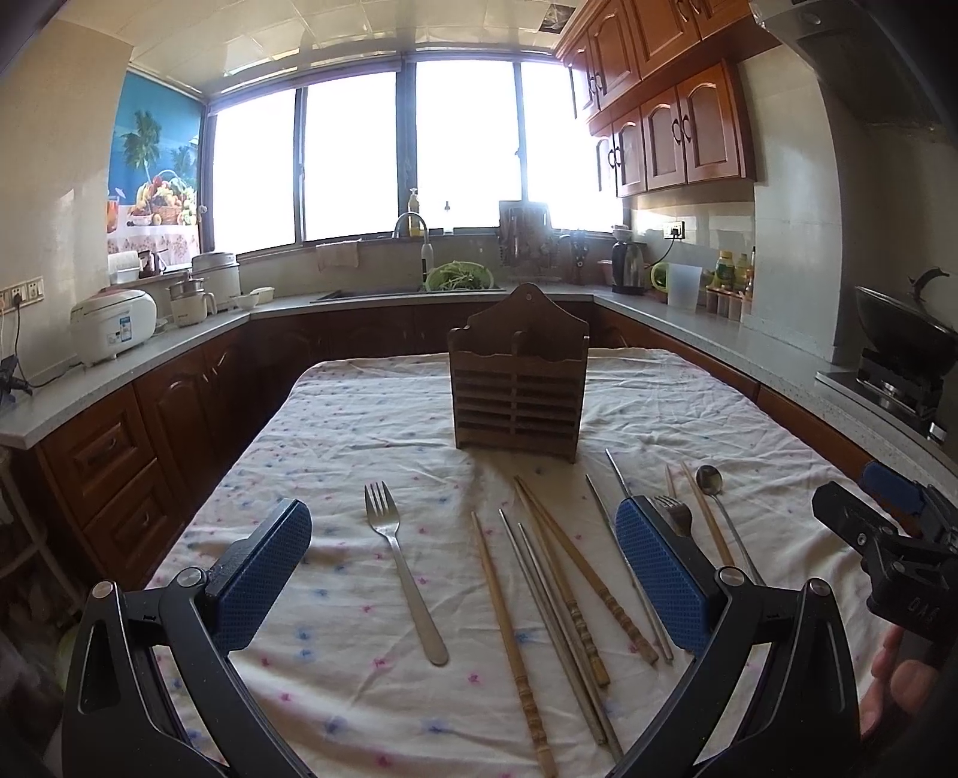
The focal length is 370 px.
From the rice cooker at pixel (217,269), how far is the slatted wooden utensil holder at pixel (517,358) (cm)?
176.1cm
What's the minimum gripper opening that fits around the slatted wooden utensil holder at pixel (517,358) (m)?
0.147m
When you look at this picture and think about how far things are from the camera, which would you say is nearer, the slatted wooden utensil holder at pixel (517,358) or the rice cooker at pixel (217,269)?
the slatted wooden utensil holder
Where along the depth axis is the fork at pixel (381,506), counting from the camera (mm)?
333mm
